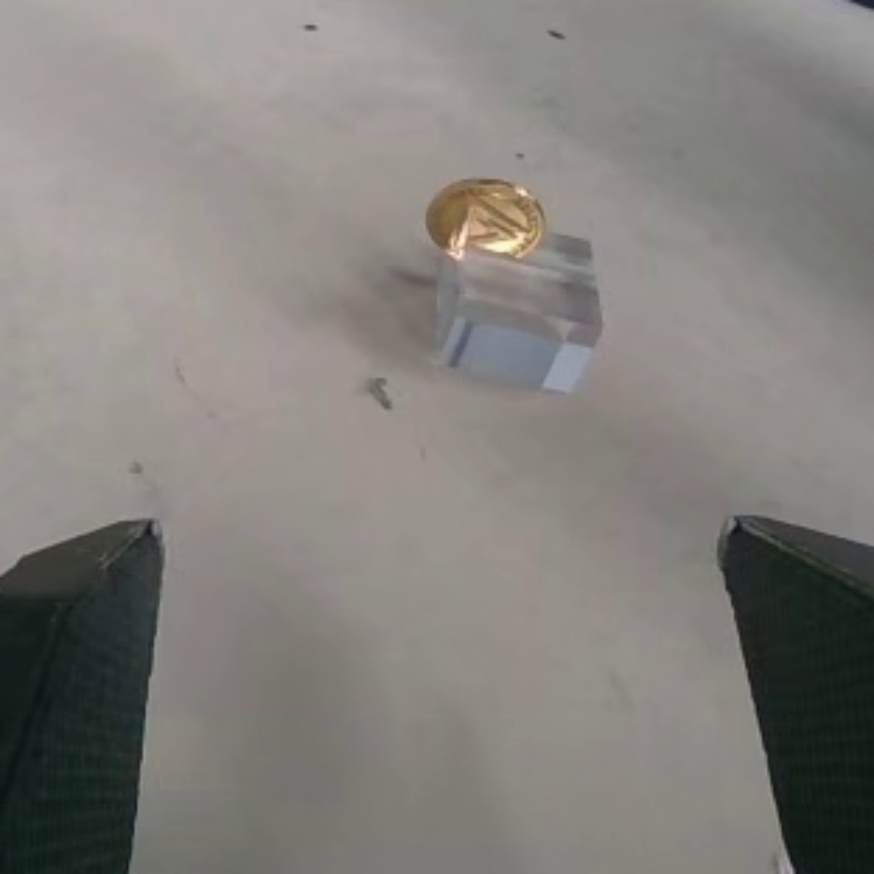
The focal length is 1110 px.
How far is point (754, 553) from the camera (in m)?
0.098
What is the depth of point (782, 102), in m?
0.337
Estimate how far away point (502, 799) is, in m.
0.158
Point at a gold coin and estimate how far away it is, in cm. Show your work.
Location: (483, 211)
Edges: (427, 218), (544, 218)
Apparent size = 544 - 427 = 117 px
Physical size ~ 2.4 cm
Distance from the camera = focal length * physical size / apparent size = 1110 * 2.4 / 117 = 22.8 cm
